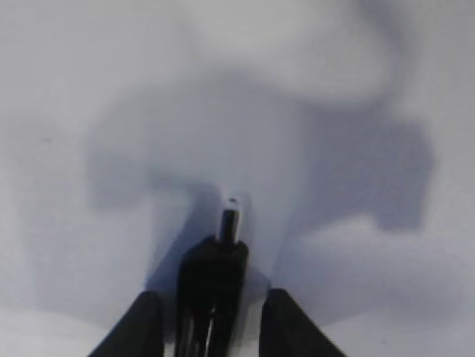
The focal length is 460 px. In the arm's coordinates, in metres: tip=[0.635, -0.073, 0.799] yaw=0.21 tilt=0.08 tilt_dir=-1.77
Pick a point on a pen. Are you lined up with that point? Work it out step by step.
Pen: at (211, 272)
Where the gripper would land: (208, 304)
Gap right in the image ≈ 0.001 m
Gap up in the image ≈ 0.015 m
Image right, in the arm's axes = (cos(yaw), sin(yaw)) = (cos(0.21), sin(0.21)) = (0.978, 0.208)
Image up, in the arm's axes = (-sin(yaw), cos(yaw)) = (-0.208, 0.978)
Move = gap right × image right + gap up × image up = 0.001 × (0.978, 0.208) + 0.015 × (-0.208, 0.978) = (-0.002, 0.015) m
Goal = tip + move = (0.635, -0.073) + (-0.002, 0.015) = (0.633, -0.058) m
Distance to move = √((-0.002)² + 0.015²) = 0.015 m
Lined up (within 0.02 m)? 0.015 < 0.02, so yes
